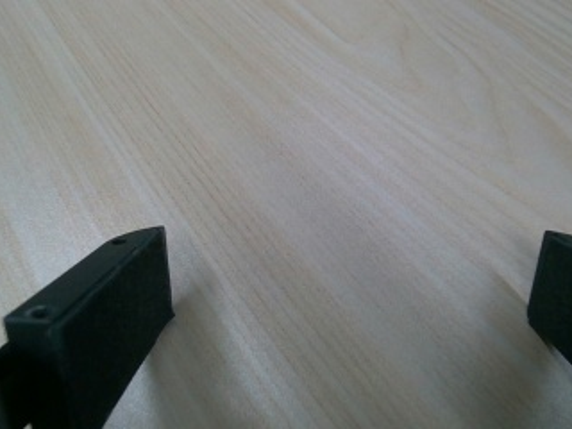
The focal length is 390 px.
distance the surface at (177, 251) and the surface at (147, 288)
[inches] 1.3 in
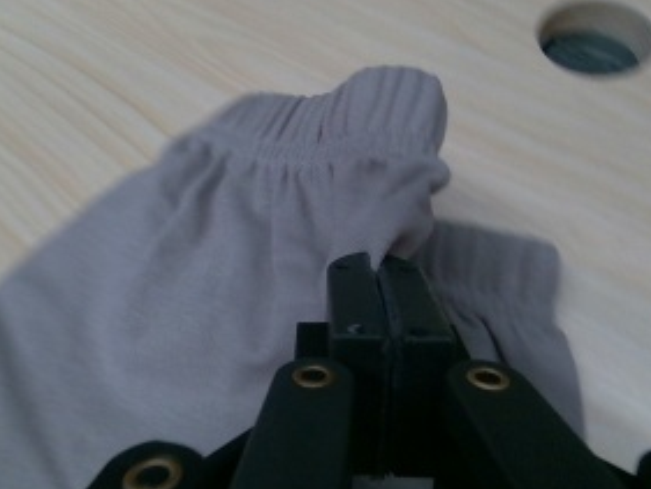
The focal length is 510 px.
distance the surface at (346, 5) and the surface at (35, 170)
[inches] 6.7 in
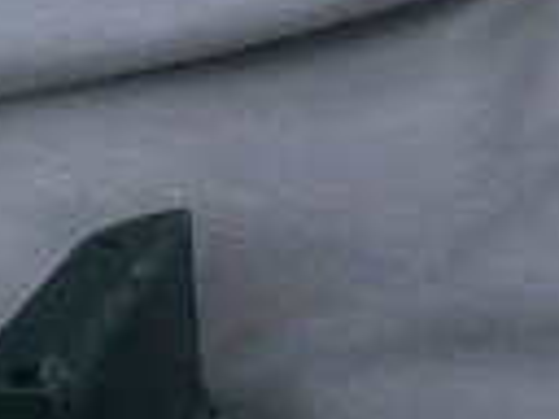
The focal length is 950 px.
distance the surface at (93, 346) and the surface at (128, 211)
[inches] 1.3 in
